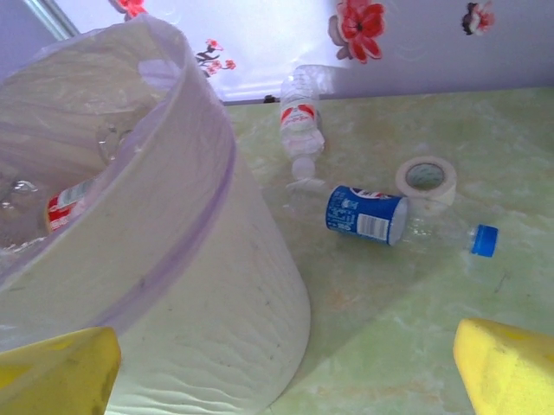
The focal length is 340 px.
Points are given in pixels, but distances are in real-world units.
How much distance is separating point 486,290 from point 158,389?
310mm

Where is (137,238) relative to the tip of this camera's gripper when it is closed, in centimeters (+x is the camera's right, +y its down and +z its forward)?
(-6.7, -2.3, 6.2)

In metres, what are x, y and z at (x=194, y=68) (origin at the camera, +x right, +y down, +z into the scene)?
(-0.046, -0.075, 0.181)

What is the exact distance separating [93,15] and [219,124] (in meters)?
0.668

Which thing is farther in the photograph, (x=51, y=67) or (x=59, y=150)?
(x=59, y=150)

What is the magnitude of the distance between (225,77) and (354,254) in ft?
1.518

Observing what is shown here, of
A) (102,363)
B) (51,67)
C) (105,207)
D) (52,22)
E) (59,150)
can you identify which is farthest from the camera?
(52,22)

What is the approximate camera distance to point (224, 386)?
25.4cm

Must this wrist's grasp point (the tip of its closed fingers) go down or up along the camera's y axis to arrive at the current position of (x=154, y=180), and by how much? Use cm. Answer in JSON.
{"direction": "up", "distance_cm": 4.9}

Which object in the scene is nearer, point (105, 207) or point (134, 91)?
point (105, 207)

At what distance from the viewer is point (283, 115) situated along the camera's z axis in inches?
20.42

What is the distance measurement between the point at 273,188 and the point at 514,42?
382 millimetres

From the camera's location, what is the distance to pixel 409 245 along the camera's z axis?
1.278 feet

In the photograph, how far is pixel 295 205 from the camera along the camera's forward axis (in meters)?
0.432

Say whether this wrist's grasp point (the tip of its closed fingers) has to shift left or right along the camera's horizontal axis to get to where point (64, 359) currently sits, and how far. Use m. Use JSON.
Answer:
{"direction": "left", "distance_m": 0.049}

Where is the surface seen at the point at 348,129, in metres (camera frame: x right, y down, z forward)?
(0.111, -0.127, 0.541)

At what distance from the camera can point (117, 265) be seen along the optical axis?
0.152 metres

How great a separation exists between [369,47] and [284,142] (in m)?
0.203

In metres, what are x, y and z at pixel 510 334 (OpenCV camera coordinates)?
(0.055, 0.030, 0.079)

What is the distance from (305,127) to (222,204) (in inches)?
12.67

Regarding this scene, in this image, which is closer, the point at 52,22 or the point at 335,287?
the point at 335,287

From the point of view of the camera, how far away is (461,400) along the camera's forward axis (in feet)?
0.948

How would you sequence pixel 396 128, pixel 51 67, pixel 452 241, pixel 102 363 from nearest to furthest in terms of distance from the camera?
pixel 102 363 < pixel 51 67 < pixel 452 241 < pixel 396 128

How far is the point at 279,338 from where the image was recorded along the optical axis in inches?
11.81

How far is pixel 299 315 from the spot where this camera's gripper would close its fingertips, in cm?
25.9

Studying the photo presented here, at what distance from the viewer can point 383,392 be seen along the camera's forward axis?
0.312 meters

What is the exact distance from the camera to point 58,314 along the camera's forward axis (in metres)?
0.145
